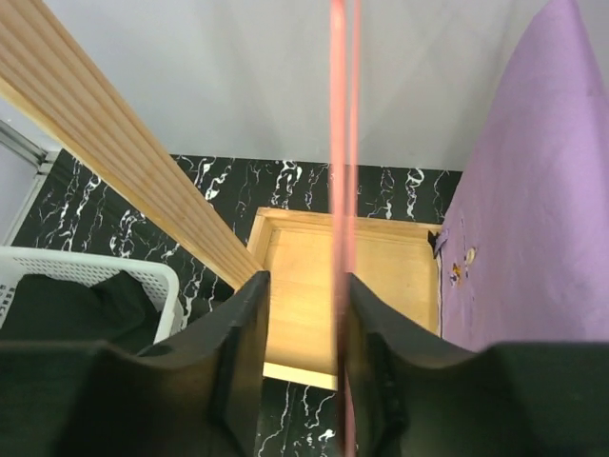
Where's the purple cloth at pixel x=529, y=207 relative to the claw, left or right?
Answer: right
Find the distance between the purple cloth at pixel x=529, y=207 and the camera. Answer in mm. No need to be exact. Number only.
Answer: 226
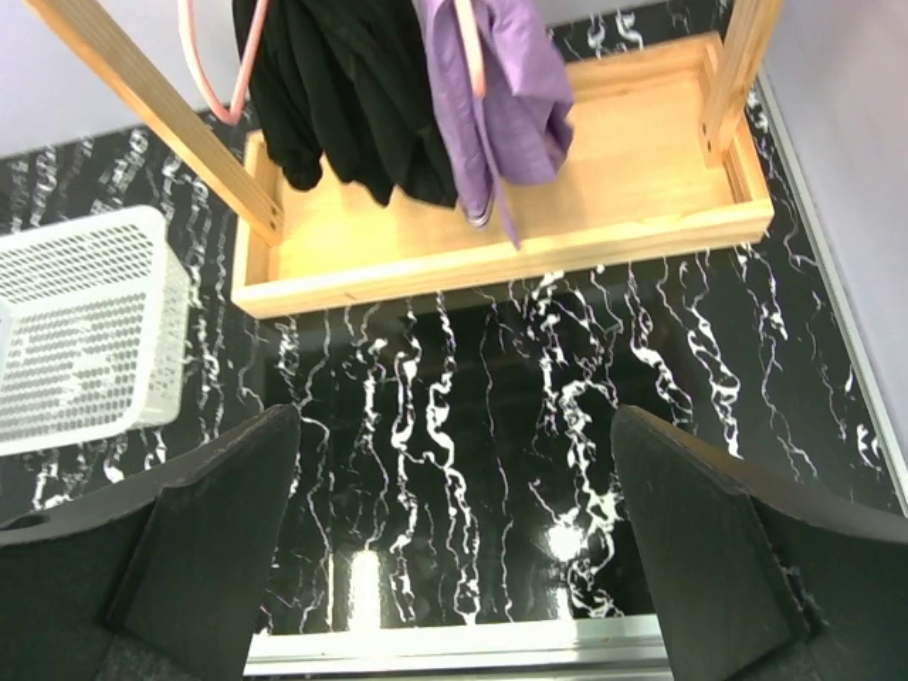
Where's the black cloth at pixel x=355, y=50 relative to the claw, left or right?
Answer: left
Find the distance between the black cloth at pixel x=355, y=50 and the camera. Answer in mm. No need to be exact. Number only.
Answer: 391
